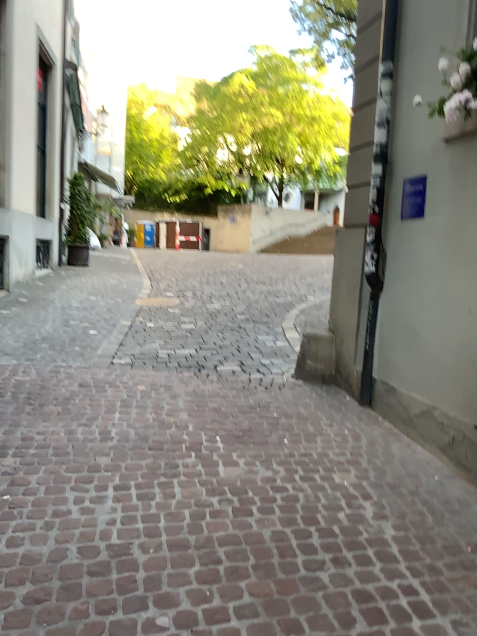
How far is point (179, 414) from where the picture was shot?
12.3ft

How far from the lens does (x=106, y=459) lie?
3010 mm

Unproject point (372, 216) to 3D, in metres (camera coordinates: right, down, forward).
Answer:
(1.04, -0.73, 4.07)

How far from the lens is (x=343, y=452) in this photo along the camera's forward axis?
3.27 metres

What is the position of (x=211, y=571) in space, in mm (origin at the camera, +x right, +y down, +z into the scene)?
(-105, 1036, 2098)

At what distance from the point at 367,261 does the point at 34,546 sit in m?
2.97

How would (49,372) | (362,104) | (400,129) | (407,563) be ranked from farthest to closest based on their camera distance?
(49,372), (362,104), (400,129), (407,563)

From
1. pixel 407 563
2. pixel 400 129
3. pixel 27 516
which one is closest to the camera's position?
pixel 407 563

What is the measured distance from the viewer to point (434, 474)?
9.99ft

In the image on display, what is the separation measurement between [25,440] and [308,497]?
1761 millimetres

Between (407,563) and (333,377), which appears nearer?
(407,563)

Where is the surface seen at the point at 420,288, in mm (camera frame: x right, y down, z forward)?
(1203, -151, 3480)

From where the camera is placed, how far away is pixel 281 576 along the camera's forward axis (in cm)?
209

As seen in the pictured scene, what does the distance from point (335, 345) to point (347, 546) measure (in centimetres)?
238

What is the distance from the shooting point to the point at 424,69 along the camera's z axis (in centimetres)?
348

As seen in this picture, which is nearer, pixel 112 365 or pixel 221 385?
pixel 221 385

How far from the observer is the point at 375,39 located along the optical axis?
4.10m

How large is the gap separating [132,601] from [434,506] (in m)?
1.60

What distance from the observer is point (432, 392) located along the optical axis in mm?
3338

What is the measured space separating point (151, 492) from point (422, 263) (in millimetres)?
2202

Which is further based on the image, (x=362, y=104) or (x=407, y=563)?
(x=362, y=104)

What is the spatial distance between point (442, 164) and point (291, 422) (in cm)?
197

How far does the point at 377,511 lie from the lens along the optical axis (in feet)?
8.56
